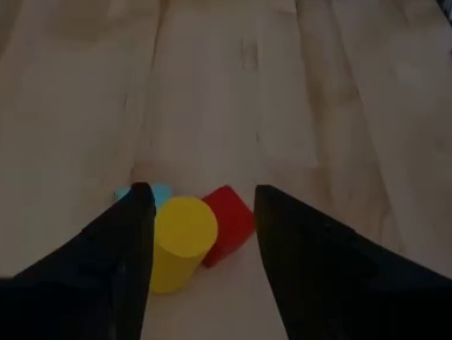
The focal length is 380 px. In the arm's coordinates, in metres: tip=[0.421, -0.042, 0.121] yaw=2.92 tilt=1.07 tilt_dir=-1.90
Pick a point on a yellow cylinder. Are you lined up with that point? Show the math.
Yellow cylinder: pixel (179, 235)
Spot straight below the gripper: (153, 320)
Error right in the image ≈ 0.001 m
Error up in the image ≈ 0.017 m
Image right, in the arm's axes = (cos(yaw), sin(yaw)) = (cos(2.92), sin(2.92)) = (-0.976, 0.220)
Image up, in the arm's axes = (-sin(yaw), cos(yaw)) = (-0.220, -0.976)
Move = error right * image right + error up * image up = 0.001 * (-0.976, 0.220) + 0.017 * (-0.220, -0.976) = (-0.005, -0.016) m
Target = tip + move = (0.421, -0.042) + (-0.005, -0.016) = (0.416, -0.058) m
Distance to move = sqrt((-0.005)^2 + (-0.016)^2) = 0.017 m
Lined up (within 0.02 m)? 0.017 < 0.02, so yes
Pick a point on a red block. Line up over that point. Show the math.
Red block: pixel (230, 221)
Spot straight below the gripper: (153, 320)
Error right in the image ≈ 0.035 m
Error up in the image ≈ 0.042 m
Image right, in the arm's axes = (cos(yaw), sin(yaw)) = (cos(2.92), sin(2.92)) = (-0.976, 0.220)
Image up, in the arm's axes = (-sin(yaw), cos(yaw)) = (-0.220, -0.976)
Move = error right * image right + error up * image up = 0.035 * (-0.976, 0.220) + 0.042 * (-0.220, -0.976) = (-0.043, -0.033) m
Target = tip + move = (0.421, -0.042) + (-0.043, -0.033) = (0.378, -0.075) m
Distance to move = sqrt((-0.043)^2 + (-0.033)^2) = 0.054 m
Lined up already (within 0.02 m)? 0.054 >= 0.02, so no
